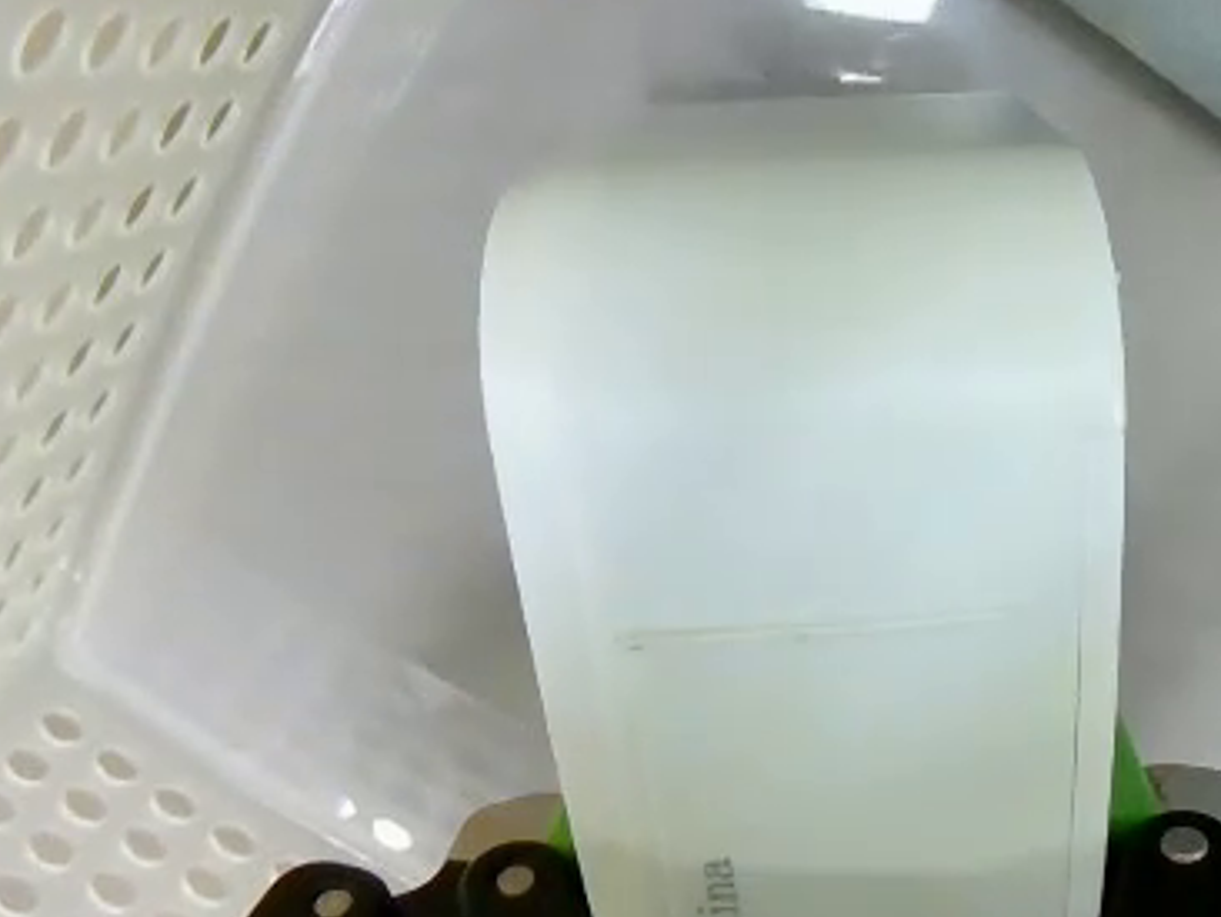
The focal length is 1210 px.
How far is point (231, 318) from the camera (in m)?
0.174
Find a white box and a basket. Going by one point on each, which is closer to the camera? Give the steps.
White box: at (795, 501), depth ≈ 8.5 cm
Basket: at (45, 235), depth ≈ 12.6 cm
Comparison: 8.5 < 12.6
Answer: white box
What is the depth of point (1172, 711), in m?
0.185
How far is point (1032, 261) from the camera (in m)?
0.084
